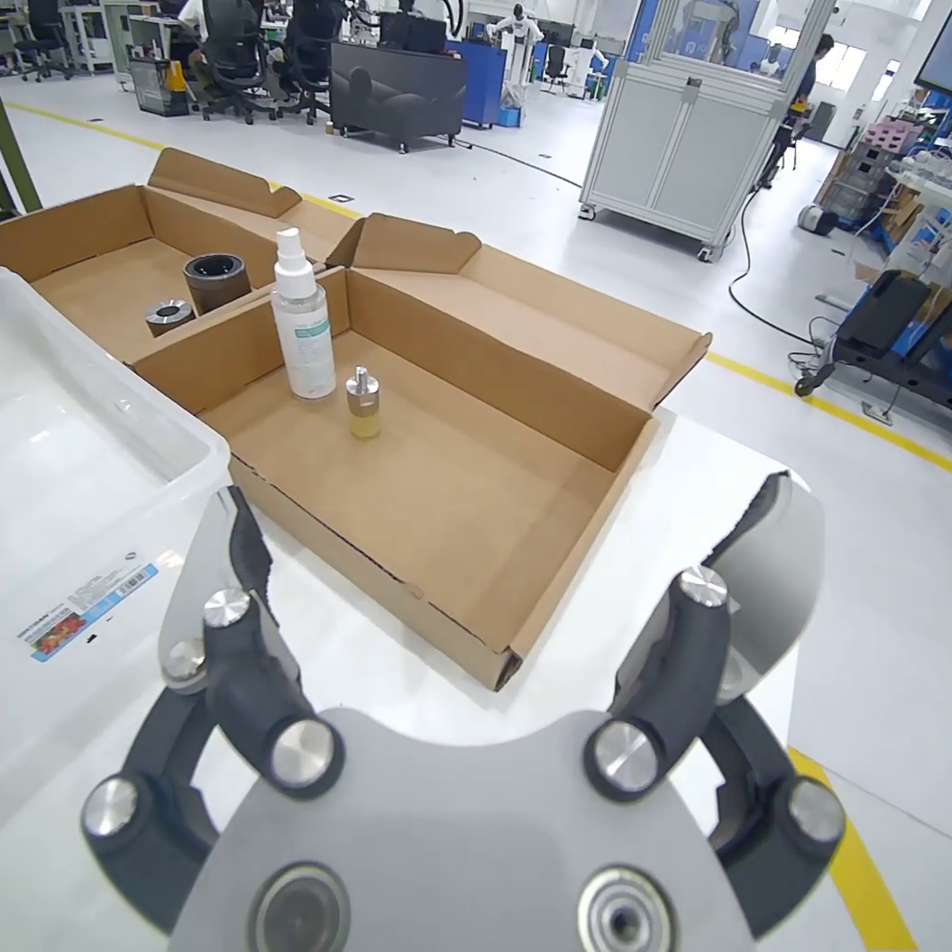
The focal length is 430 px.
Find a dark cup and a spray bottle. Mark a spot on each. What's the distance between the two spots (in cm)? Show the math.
Dark cup: at (215, 281), depth ≈ 36.8 cm
Spray bottle: at (302, 325), depth ≈ 32.3 cm
Offset in the image plane ≈ 11.0 cm
Depth offset = 36.8 − 32.3 = 4.5 cm
Total distance = √(offset in the image plane² + depth offset²) = √(11.0² + 4.5²) = 11.9 cm
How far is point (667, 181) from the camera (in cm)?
222.7
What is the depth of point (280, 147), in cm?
278.4
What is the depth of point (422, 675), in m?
0.25
